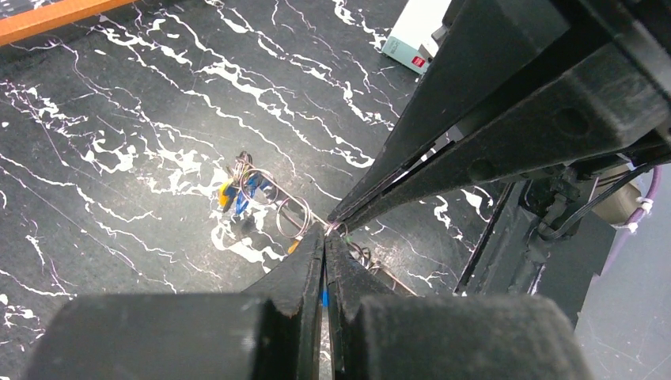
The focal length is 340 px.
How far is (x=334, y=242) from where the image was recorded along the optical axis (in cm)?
12.3

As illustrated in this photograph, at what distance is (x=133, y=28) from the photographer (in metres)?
0.34

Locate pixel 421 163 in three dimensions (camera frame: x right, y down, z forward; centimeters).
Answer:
(3.4, -1.1, 12.8)

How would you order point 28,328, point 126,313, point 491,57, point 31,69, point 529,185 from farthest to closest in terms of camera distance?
point 529,185
point 31,69
point 28,328
point 491,57
point 126,313

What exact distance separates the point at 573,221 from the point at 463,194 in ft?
0.37

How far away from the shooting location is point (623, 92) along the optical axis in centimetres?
7.3

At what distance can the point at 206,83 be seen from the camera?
338 mm

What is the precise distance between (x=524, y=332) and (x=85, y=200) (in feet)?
1.11

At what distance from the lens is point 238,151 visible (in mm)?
325

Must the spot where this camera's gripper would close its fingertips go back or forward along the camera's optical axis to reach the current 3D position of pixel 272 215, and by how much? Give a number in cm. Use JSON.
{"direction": "forward", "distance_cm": 16.4}

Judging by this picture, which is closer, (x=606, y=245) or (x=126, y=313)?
(x=126, y=313)

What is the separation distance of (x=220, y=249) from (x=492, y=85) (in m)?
0.26

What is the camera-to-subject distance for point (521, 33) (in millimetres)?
78

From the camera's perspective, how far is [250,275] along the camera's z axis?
295 millimetres

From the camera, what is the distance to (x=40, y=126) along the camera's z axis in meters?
0.30

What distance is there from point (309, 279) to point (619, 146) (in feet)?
0.26

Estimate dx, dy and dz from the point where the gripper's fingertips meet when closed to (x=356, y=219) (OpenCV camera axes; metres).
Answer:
(0.015, -0.006, 0.007)

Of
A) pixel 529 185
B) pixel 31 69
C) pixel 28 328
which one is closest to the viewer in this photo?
pixel 28 328

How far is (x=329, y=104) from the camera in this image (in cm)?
36.0

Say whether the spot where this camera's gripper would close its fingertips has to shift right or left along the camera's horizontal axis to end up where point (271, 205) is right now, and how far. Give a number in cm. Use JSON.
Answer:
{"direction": "left", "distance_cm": 5.1}

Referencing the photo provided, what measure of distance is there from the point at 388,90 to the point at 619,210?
1.013 ft

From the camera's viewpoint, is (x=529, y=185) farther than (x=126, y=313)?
Yes

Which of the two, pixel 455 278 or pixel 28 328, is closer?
pixel 28 328

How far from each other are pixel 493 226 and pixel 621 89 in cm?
31.2

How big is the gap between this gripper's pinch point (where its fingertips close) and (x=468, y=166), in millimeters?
66

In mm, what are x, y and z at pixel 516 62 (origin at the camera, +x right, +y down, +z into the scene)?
(46, -32, 82)

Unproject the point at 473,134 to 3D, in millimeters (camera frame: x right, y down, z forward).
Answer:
(44, -18, 105)
